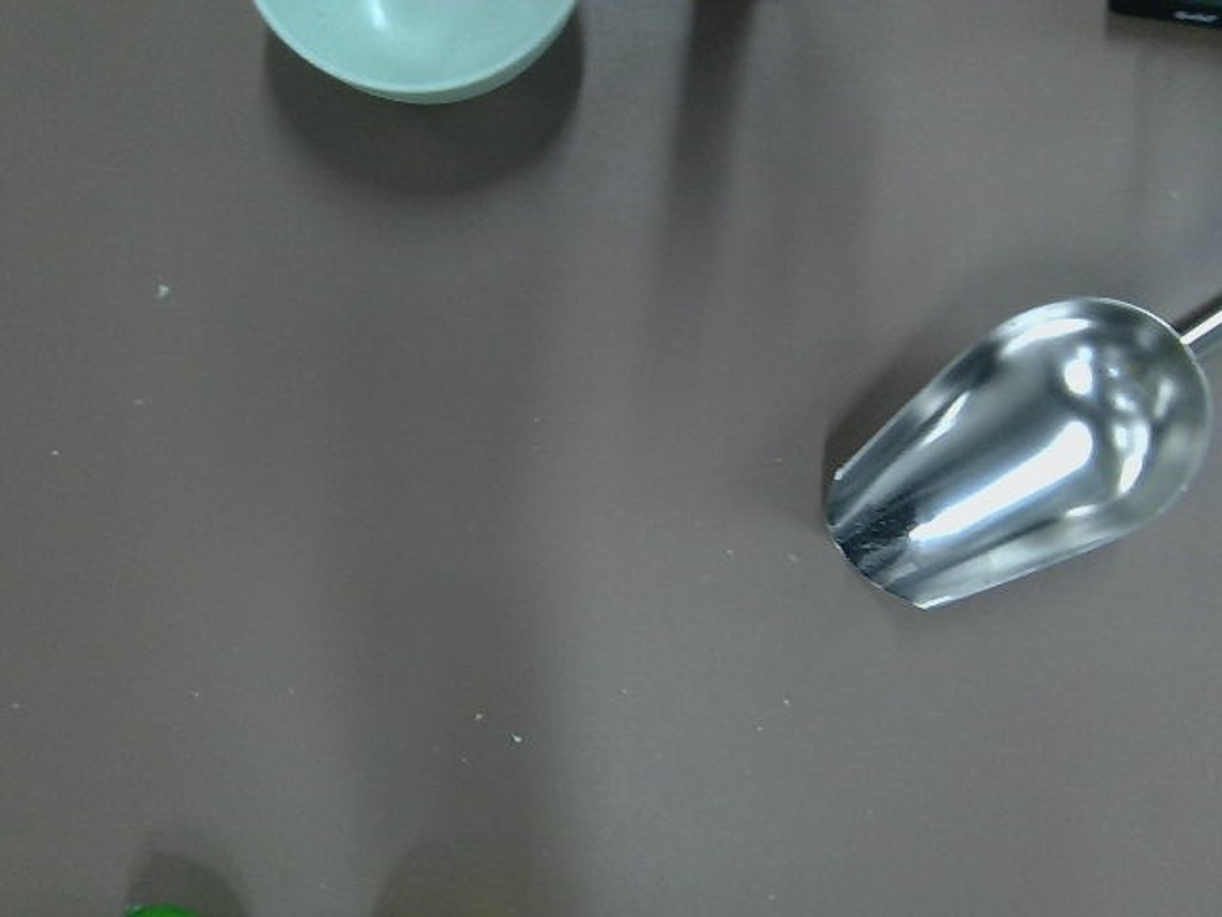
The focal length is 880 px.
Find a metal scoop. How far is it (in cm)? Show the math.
Location: (1062, 430)
Edges: (992, 333), (1080, 551)
Apparent size = sqrt((1080 - 992)^2 + (551 - 333)^2) = 235 px
Physical size: about 9.5 cm
Depth = focal length * physical size / apparent size = 880 * 9.5 / 235 = 35.6 cm
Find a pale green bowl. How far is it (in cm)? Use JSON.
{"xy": [426, 52], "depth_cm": 36.9}
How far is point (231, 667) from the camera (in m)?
0.384
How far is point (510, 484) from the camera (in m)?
0.382
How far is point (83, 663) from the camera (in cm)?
38.4
